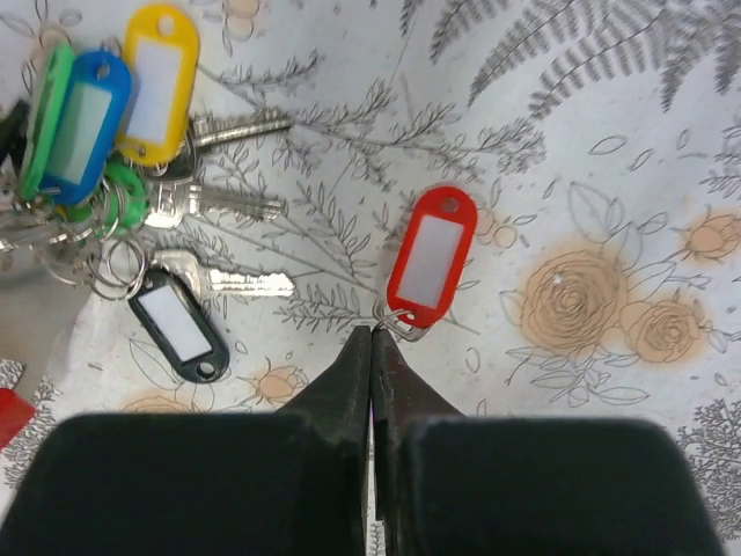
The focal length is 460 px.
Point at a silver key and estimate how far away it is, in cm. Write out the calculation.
Location: (174, 199)
Opposite edges: (151, 205), (284, 201)
Apparent span = sqrt((284 - 151)^2 + (205 - 201)^2) = 133 px
Real span: about 4.5 cm
Depth = focal length * real span / apparent span = 460 * 4.5 / 133 = 15.6 cm
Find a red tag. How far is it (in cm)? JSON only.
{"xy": [16, 411], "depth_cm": 14.5}
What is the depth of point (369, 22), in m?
0.141
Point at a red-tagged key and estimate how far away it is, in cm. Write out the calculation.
Location: (438, 238)
Opposite edges: (409, 324), (455, 188)
Apparent span = sqrt((455 - 409)^2 + (324 - 188)^2) = 144 px
Real span: about 5.1 cm
Depth = focal length * real span / apparent span = 460 * 5.1 / 144 = 16.3 cm
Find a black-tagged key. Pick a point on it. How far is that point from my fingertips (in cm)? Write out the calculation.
Where the fingertips would meet: pixel (372, 339), depth: about 14.9 cm
Black-tagged key: pixel (163, 306), depth: about 16.3 cm
Ahead = object depth - fingertip depth = 16.3 - 14.9 = 1.4 cm
Right of the fingertips: about -7.5 cm
Down from the fingertips: about -1.0 cm
Distance = sqrt(ahead^2 + right^2 + down^2) = sqrt(1.4^2 + (-7.5)^2 + (-1.0)^2) = 7.7 cm
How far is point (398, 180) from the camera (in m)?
0.156
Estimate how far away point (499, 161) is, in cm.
15.5
